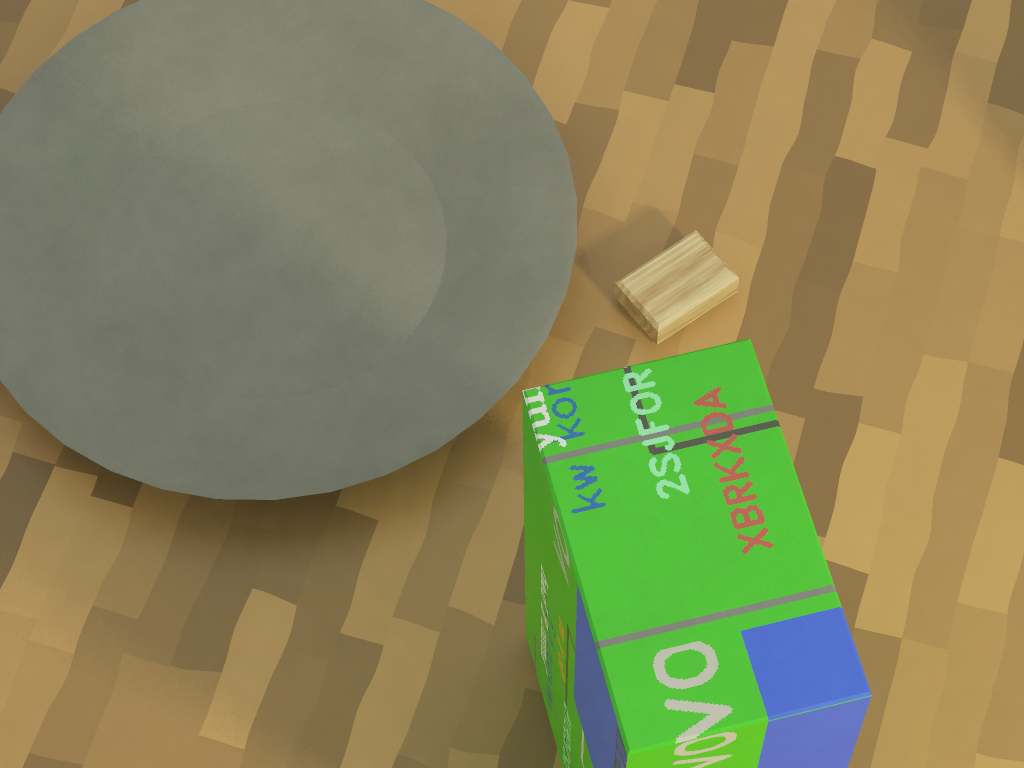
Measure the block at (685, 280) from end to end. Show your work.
Actual span ≈ 3.5 cm
Edges: (632, 316), (720, 257)
Apparent span = √((720 − 632)² + (316 − 257)²) = 106 px
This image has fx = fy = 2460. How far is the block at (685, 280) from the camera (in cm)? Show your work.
Depth = focal length × actual span ÷ apparent span = 2460 × 3.5 ÷ 106 = 81.2 cm
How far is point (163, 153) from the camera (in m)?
0.84
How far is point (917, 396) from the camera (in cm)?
80.0
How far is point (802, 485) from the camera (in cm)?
78.5
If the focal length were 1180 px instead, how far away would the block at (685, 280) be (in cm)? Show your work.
Depth = focal length × actual span ÷ apparent span = 1180 × 3.5 ÷ 106 = 39.0 cm
